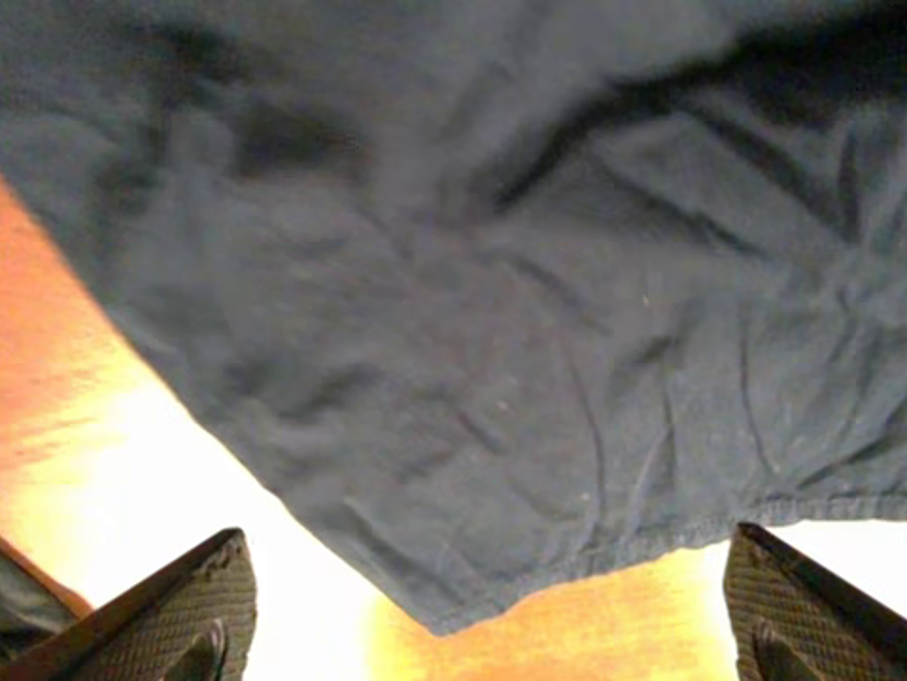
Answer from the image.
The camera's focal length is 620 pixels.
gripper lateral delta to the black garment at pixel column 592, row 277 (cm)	right by 3.0
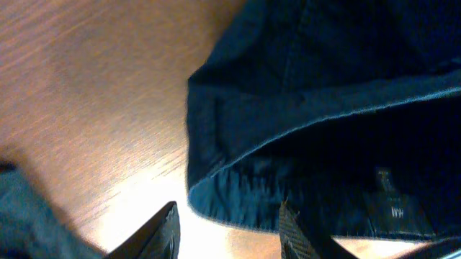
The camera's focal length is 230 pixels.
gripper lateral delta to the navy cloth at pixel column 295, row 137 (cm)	right by 5.9
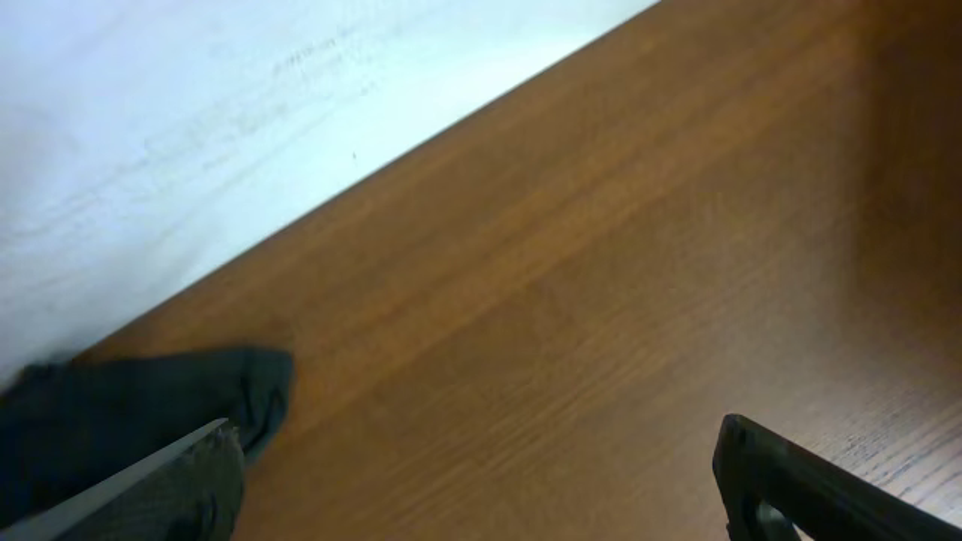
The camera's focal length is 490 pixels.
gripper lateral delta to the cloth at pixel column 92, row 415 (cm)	left by 26.6
